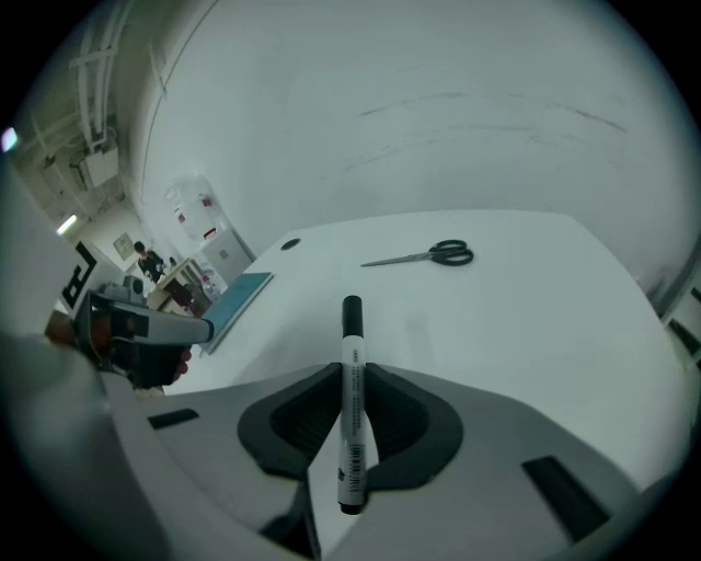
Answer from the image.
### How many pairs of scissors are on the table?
One pair

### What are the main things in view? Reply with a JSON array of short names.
["marker", "scissors", "teal book or folder", "white table", "black gripper fingers", "handheld device at the left", "person in the background", "white wall"]

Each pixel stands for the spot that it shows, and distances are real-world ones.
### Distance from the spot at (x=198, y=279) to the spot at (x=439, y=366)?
325.4 cm

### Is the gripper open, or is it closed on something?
Closed on something

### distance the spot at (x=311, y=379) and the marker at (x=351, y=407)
4.4 cm

